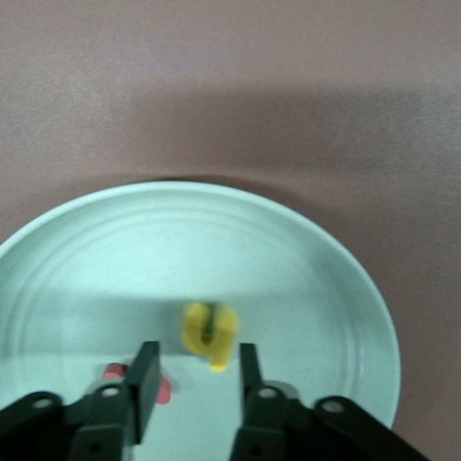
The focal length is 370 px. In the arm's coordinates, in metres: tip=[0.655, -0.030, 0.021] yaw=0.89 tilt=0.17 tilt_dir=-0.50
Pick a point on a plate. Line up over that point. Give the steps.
Plate: at (56, 279)
Spot straight below the gripper: (199, 358)
Gap right in the picture ≈ -0.064 m
Gap up in the picture ≈ 0.041 m
Picture right, in the arm's axes = (cos(yaw), sin(yaw)) = (cos(0.89), sin(0.89)) = (0.629, 0.777)
Picture up, in the arm's axes = (-sin(yaw), cos(yaw)) = (-0.777, 0.629)
Move = gap right * picture right + gap up * picture up = -0.064 * (0.629, 0.777) + 0.041 * (-0.777, 0.629) = (-0.072, -0.024) m
Target = tip + move = (0.655, -0.030) + (-0.072, -0.024) = (0.583, -0.054) m
Distance to move = sqrt((-0.072)^2 + (-0.024)^2) = 0.076 m
Lined up already (within 0.02 m)? 0.076 >= 0.02, so no
